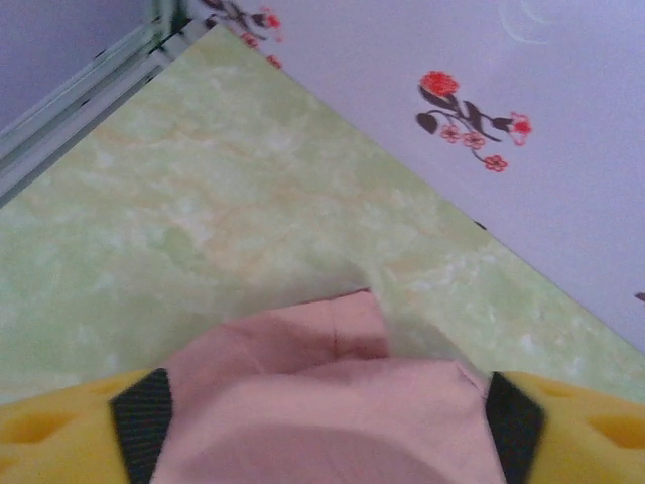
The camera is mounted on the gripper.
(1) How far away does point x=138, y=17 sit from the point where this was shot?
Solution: Approximately 38.3 cm.
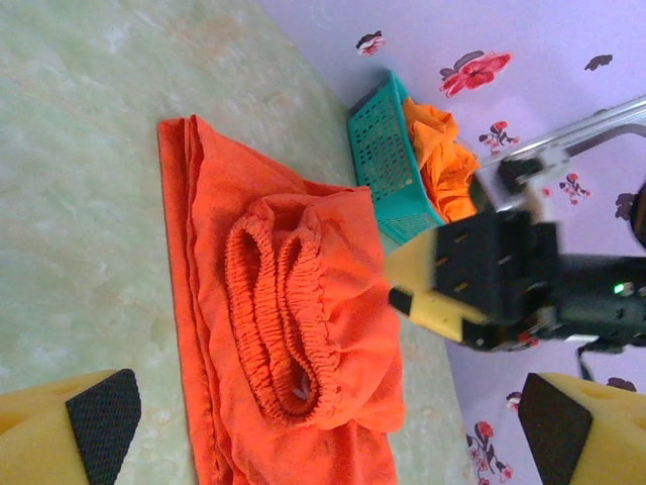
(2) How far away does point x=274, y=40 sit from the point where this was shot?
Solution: Approximately 53.0 cm.
